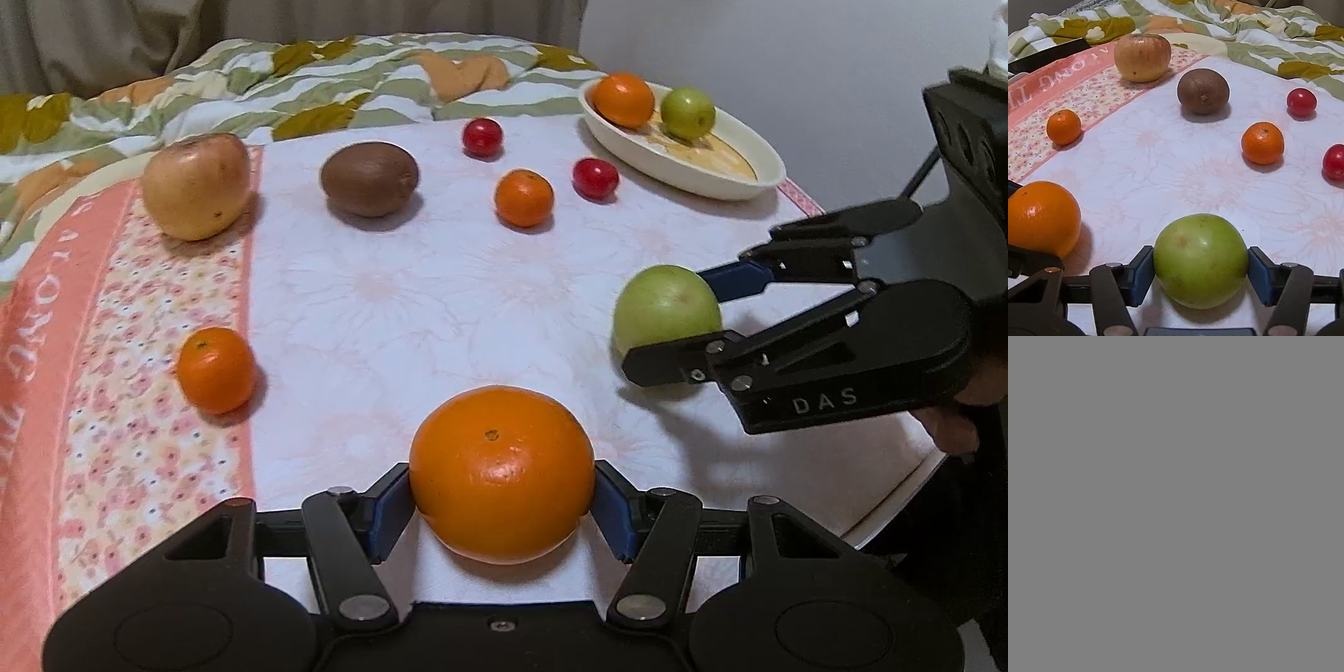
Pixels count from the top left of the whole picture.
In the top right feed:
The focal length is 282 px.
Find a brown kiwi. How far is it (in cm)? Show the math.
Pixel: (1203, 91)
Edge pixels: (1177, 92), (1229, 92)
Apparent span = 1229 - 1177 = 52 px
Real span ≈ 5.2 cm
Depth = focal length · real span / apparent span = 282 · 5.2 / 52 = 28.2 cm
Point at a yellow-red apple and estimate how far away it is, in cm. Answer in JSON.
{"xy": [1143, 57], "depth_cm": 29.7}
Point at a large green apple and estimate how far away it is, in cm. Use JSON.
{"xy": [1201, 261], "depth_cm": 11.8}
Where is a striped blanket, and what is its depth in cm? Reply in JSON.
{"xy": [1233, 30], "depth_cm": 89.6}
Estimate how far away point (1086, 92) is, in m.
0.33
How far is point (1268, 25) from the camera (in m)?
0.95
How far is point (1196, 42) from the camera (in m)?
0.78
